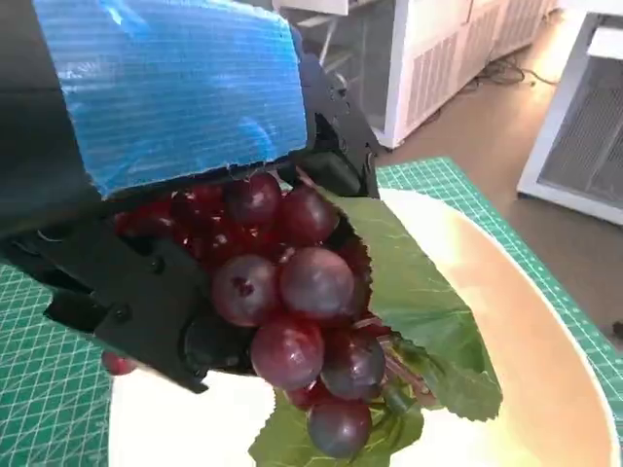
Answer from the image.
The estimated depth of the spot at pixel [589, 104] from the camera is 135.8 centimeters.
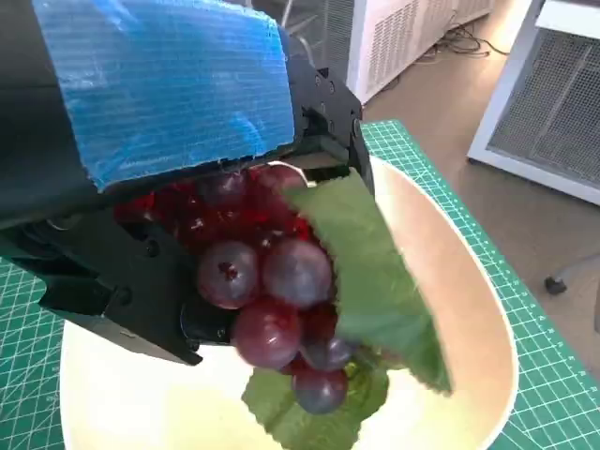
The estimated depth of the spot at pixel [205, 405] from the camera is 21.4 centimeters.
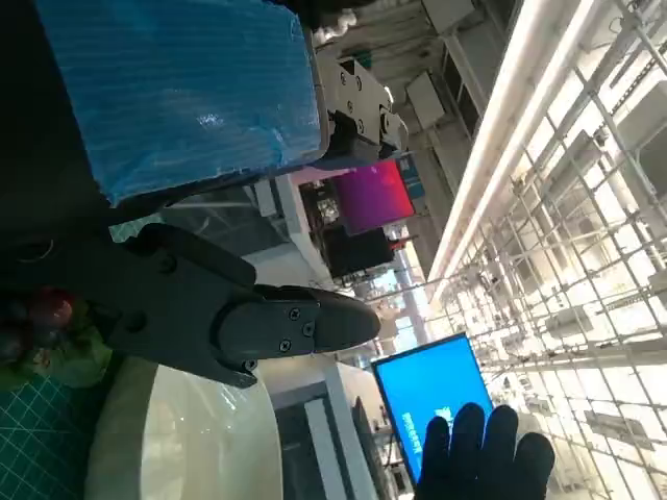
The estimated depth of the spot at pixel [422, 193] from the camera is 533.6 centimeters.
